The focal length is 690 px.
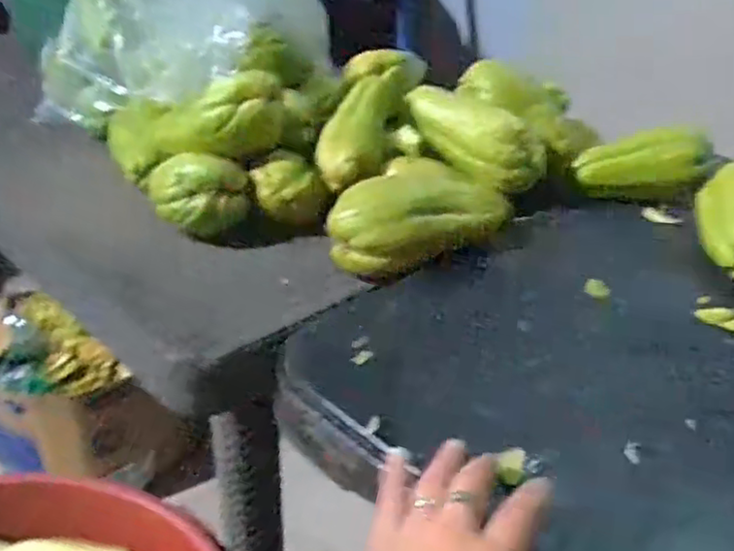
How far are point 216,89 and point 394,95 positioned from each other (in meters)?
0.22

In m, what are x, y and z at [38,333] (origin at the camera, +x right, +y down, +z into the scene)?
(-0.562, 0.099, 1.205)

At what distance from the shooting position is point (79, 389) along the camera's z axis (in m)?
1.18

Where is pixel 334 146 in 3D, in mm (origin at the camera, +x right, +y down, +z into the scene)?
(-33, -128, 692)

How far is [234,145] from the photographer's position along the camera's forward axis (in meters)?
0.67

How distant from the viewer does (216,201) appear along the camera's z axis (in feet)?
2.20

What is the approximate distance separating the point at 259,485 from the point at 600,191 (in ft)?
1.70

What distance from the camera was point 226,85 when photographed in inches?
25.69

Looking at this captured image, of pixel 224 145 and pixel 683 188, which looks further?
pixel 683 188

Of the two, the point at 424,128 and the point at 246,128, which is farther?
the point at 424,128

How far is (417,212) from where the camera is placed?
620 mm

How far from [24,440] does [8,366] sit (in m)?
0.20

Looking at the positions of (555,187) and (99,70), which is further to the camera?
(99,70)

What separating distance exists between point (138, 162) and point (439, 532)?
585mm

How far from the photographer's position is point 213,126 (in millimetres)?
663

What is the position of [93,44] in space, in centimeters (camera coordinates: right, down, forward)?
(-32.7, -27.7, 84.1)

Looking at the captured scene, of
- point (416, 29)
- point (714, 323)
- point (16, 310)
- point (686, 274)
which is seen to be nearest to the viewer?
point (714, 323)

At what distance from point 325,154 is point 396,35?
113.2 centimetres

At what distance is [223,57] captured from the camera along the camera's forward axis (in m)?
0.66

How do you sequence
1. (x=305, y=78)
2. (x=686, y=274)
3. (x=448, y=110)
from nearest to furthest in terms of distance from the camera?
(x=686, y=274), (x=448, y=110), (x=305, y=78)

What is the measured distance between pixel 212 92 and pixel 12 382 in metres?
0.76

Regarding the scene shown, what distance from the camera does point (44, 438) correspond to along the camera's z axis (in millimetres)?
1185

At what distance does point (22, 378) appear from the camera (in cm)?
117.1
